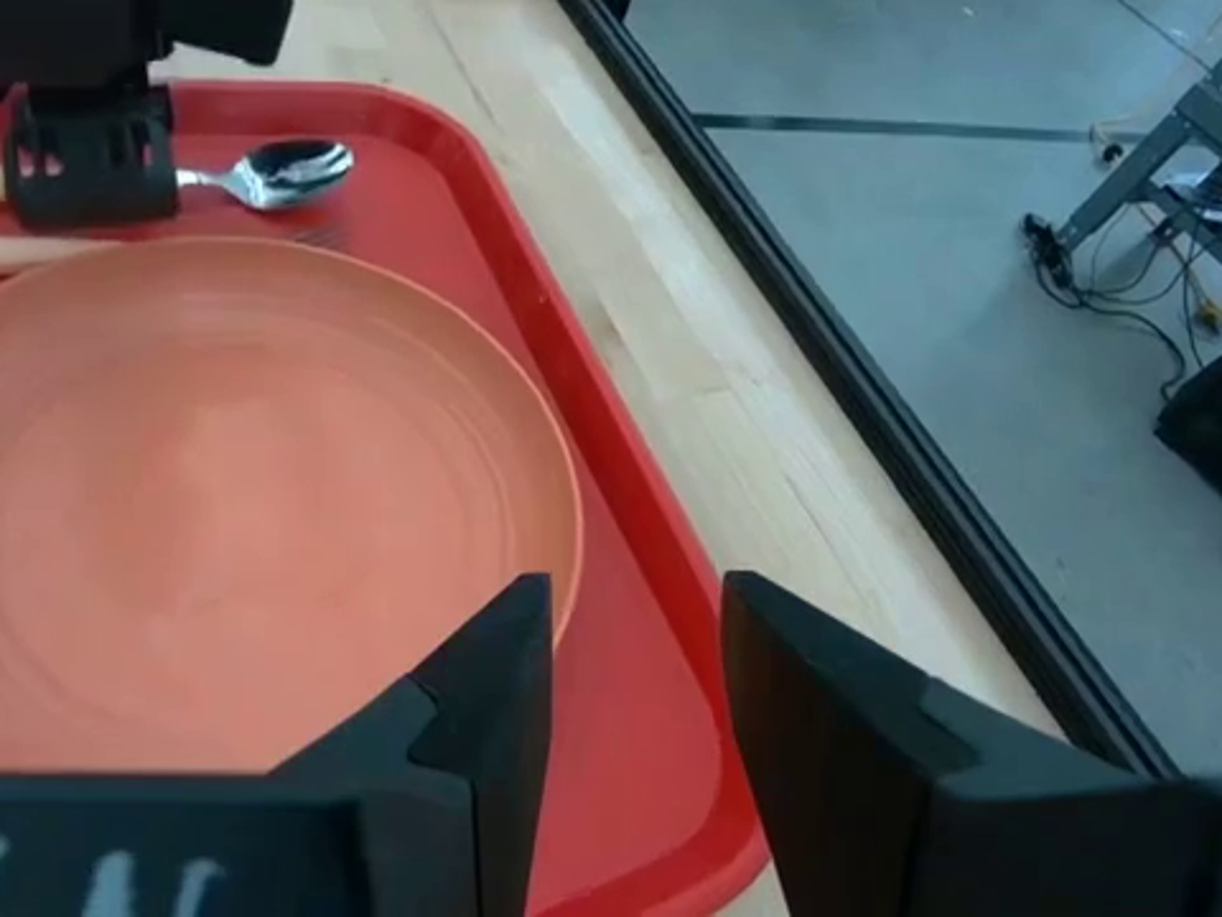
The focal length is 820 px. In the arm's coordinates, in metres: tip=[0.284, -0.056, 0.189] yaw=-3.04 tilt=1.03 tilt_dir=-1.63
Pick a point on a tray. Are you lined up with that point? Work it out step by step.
Tray: at (576, 332)
Going straight down, the gripper lands at: (430, 879)
Offset right in the picture: about 0.044 m
Offset up in the picture: about 0.232 m
Picture right, in the arm's axes = (cos(yaw), sin(yaw)) = (cos(-3.04), sin(-3.04)) = (-0.995, -0.101)
Picture up, in the arm's axes = (-sin(yaw), cos(yaw)) = (0.101, -0.995)
Move = offset right * picture right + offset up * picture up = 0.044 * (-0.995, -0.101) + 0.232 * (0.101, -0.995) = (-0.020, -0.235) m
Target = tip + move = (0.284, -0.056) + (-0.020, -0.235) = (0.264, -0.291) m
Length of the move = sqrt((-0.020)^2 + (-0.235)^2) = 0.236 m
Lined up (within 0.02 m)? 0.236 >= 0.02, so no
